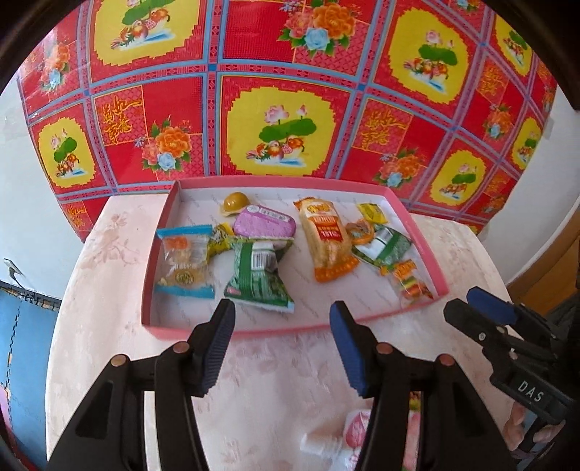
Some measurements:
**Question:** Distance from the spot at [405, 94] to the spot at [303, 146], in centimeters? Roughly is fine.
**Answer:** Roughly 14 centimeters

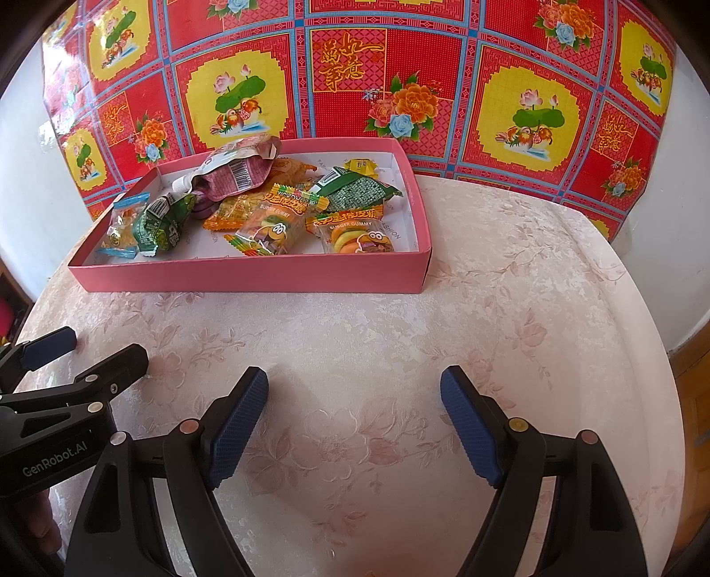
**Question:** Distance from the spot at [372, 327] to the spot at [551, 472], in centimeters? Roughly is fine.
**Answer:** Roughly 10 centimeters

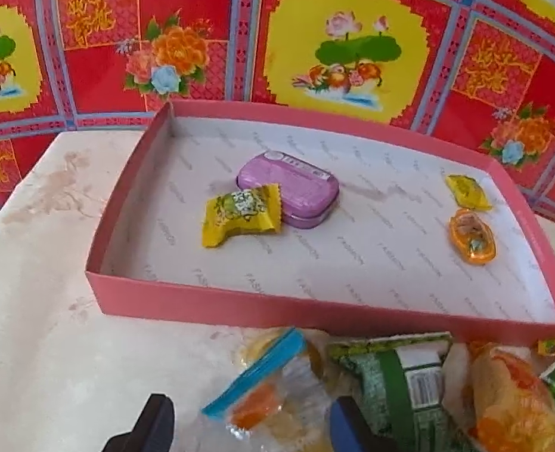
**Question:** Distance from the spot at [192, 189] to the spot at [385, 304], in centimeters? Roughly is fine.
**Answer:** Roughly 13 centimeters

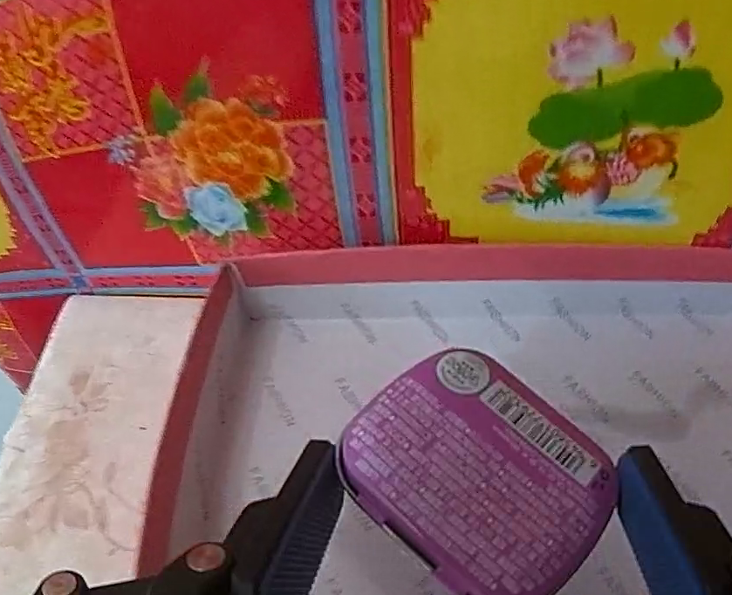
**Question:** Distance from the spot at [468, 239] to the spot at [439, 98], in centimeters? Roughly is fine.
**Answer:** Roughly 6 centimeters

